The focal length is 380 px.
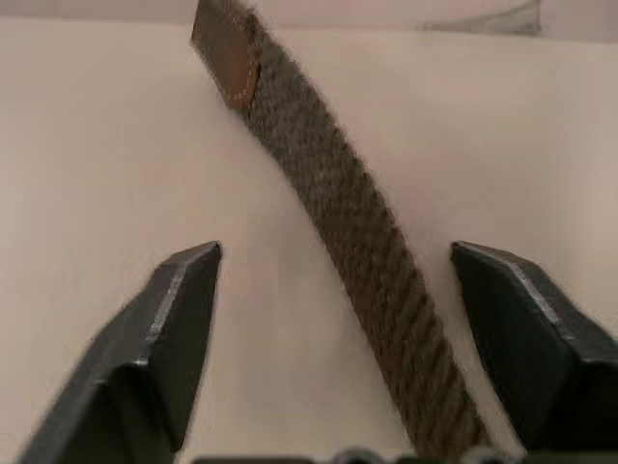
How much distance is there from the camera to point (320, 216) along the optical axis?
3.88 inches

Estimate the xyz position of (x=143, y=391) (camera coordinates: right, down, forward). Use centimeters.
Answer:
(-2.6, 2.5, 5.8)

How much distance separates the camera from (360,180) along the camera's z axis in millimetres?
90

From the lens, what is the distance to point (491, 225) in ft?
0.350

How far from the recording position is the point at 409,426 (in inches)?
3.21

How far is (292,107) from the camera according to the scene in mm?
106

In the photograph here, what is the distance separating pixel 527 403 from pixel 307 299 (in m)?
0.056

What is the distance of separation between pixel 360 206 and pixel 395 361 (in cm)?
3.5

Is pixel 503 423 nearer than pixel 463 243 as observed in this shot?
Yes

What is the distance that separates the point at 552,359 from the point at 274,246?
74 millimetres

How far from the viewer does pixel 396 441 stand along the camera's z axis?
0.086 m

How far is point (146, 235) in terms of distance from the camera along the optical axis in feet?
0.388

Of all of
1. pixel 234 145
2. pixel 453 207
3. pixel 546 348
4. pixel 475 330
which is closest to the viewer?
pixel 546 348

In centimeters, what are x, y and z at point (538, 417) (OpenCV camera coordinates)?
(4.0, 3.2, 6.5)

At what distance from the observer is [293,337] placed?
10.1cm

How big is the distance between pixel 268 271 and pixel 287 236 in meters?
0.012

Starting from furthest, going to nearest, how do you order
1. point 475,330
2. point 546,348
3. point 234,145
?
1. point 234,145
2. point 475,330
3. point 546,348

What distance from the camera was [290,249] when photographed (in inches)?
4.44

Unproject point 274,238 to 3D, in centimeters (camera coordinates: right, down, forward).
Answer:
(-1.0, 0.2, 11.5)

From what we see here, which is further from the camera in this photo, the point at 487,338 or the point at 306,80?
the point at 306,80

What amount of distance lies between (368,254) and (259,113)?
58 mm

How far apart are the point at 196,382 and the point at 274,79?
0.270ft
